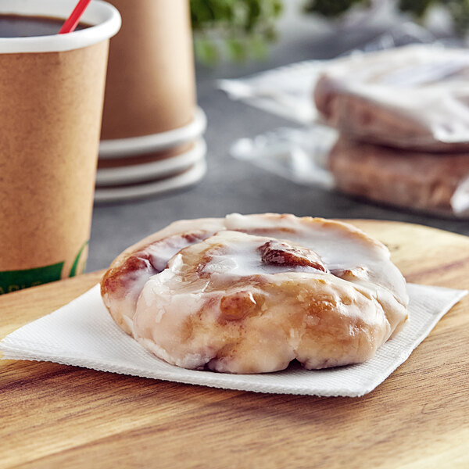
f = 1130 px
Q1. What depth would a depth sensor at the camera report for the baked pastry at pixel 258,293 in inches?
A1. 15.0

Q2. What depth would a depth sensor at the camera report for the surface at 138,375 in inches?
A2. 15.2

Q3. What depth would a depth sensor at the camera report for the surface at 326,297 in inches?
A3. 15.0

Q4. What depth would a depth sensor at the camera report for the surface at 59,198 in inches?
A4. 18.5

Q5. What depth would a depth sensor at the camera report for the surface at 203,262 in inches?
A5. 15.7

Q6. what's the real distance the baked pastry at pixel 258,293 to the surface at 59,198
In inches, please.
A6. 4.9

